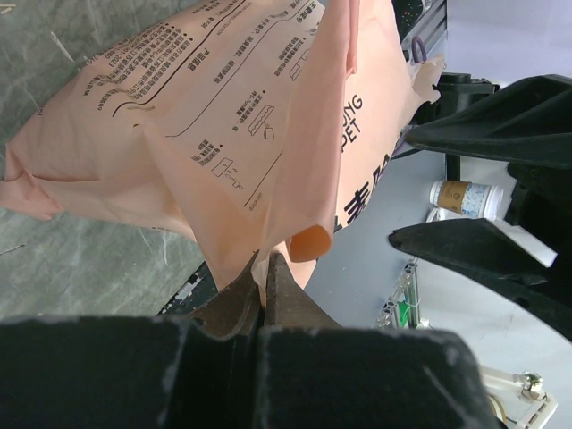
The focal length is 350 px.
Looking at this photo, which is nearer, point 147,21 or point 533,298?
point 533,298

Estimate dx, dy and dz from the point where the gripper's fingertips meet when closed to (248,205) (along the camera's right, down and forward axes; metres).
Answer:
(-0.010, -0.023, 0.005)

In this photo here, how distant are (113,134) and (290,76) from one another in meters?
0.10

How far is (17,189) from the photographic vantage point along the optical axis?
0.658 feet

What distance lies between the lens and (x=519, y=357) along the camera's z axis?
141.1 centimetres

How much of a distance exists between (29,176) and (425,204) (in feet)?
2.70

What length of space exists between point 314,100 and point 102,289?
0.23 meters

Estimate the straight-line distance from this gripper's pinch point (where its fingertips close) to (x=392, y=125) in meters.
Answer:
0.09

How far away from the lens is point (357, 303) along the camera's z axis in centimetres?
66.4

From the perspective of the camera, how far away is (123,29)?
23.2cm

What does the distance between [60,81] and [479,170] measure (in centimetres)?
96.8

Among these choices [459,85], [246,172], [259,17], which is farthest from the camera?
[459,85]

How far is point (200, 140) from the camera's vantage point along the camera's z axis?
168 millimetres

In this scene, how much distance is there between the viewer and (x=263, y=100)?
0.18 meters

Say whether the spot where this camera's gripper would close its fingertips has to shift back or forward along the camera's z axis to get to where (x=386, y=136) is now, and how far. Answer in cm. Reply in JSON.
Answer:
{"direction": "forward", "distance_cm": 2.5}

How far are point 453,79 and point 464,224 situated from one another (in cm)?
27.9

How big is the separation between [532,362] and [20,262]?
5.712 feet

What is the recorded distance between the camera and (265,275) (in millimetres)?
112

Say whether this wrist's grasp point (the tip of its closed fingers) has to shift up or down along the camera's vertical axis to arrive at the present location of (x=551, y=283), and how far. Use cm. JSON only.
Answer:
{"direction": "down", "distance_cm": 1.9}

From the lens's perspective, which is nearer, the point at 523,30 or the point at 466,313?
the point at 523,30

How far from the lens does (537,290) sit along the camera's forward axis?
187 millimetres

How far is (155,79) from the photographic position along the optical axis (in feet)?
0.62

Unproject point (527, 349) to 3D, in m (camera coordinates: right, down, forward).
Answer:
(0.956, 0.524, 1.361)

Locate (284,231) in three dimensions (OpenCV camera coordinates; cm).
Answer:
(0.0, 0.5, 12.0)

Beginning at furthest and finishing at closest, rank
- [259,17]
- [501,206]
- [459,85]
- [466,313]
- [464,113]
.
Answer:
[466,313], [501,206], [459,85], [259,17], [464,113]

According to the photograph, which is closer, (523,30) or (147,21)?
(147,21)

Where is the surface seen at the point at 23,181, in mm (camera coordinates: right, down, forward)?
(-152, -20, 201)
